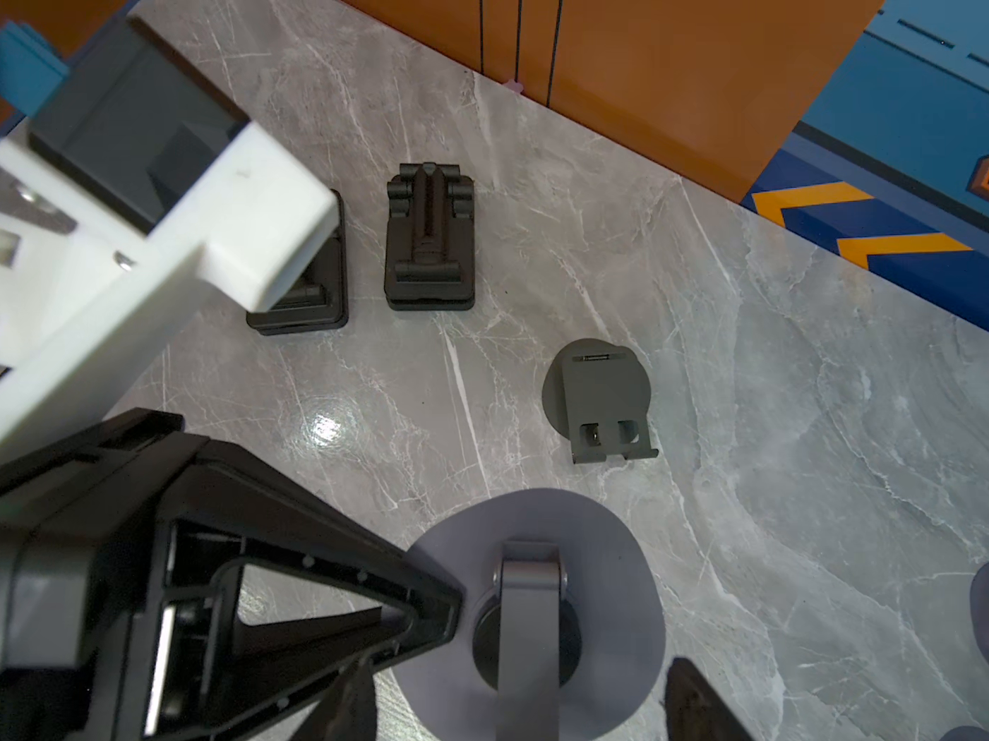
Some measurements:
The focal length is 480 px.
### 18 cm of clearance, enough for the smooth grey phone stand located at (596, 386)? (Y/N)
Y

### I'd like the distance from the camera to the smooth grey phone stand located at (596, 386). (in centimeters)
The camera sees the smooth grey phone stand located at (596, 386) at a depth of 35.6 cm.

